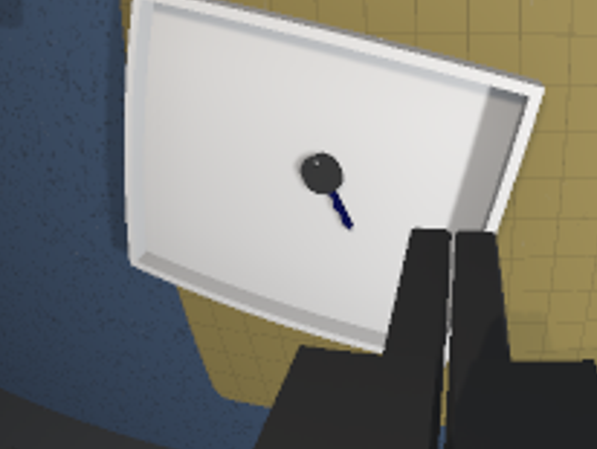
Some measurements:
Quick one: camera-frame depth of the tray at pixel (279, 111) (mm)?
303 millimetres.
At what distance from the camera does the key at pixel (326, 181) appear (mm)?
312 millimetres.
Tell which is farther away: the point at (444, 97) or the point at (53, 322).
The point at (53, 322).
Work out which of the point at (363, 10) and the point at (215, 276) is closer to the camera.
The point at (363, 10).
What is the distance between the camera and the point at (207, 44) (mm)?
298 millimetres.
